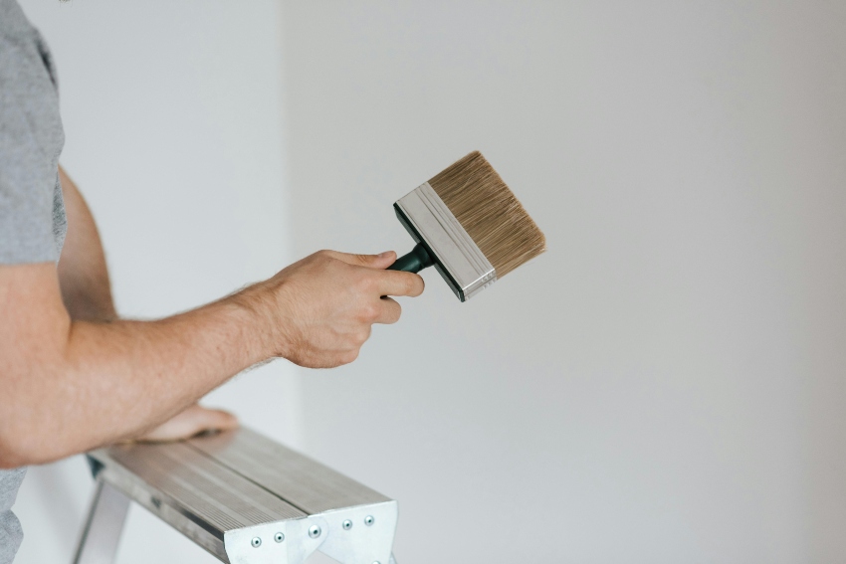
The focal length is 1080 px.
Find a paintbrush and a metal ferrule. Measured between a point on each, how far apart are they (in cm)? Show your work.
Paintbrush: at (468, 227), depth ~ 98.5 cm
Metal ferrule: at (445, 242), depth ~ 97.6 cm
Offset in the image plane ~ 2.5 cm
Depth offset = 98.5 - 97.6 = 0.9 cm
Distance = sqrt(offset in the image plane**2 + depth offset**2) = sqrt(2.5**2 + 0.9**2) = 2.7 cm
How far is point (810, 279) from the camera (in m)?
1.22
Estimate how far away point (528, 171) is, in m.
1.43
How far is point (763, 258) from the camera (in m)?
1.25
